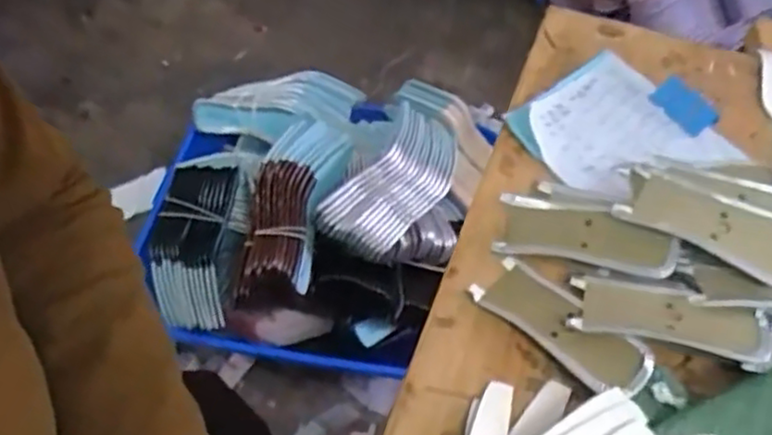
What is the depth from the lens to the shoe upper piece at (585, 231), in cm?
46.9
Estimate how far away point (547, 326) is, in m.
0.432
